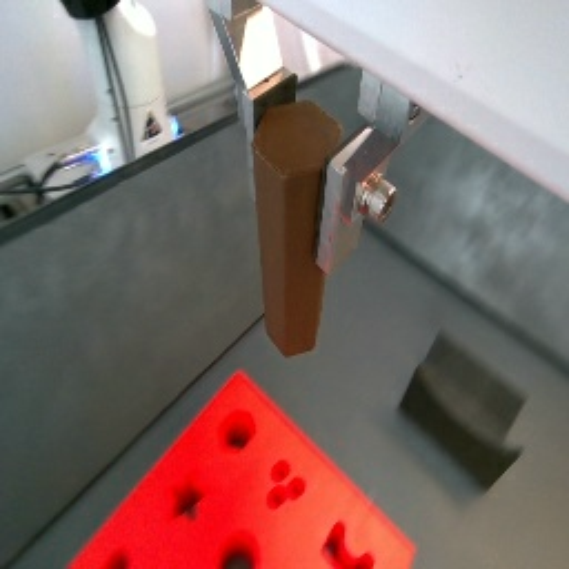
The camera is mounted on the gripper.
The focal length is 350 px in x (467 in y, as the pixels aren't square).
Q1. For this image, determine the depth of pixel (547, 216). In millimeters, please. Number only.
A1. 540

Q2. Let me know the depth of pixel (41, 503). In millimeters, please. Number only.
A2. 351

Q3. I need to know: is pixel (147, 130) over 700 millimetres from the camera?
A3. no

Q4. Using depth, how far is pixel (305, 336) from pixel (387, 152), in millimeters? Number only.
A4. 91

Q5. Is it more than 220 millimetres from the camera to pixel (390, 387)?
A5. yes

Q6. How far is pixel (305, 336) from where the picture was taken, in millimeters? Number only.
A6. 178

